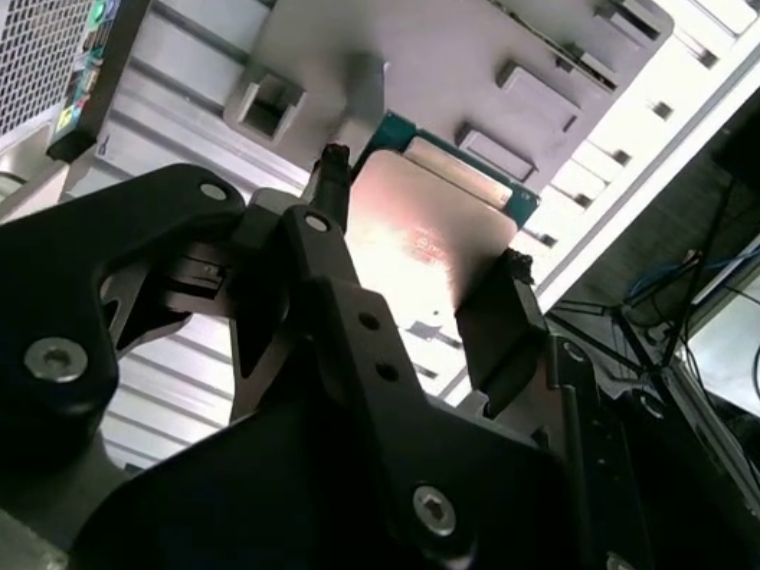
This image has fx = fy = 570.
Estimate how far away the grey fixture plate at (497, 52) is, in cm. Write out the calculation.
Physical size ≈ 24.2 cm
Endpoints: (262, 32), (644, 66)
Apparent size = √((644 - 262)² + (66 - 32)²) = 384 px
Distance = focal length · physical size / apparent size = 570 · 24.2 / 384 = 35.9 cm
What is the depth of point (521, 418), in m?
0.109
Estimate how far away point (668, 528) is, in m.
0.094
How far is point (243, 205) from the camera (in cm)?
10.7
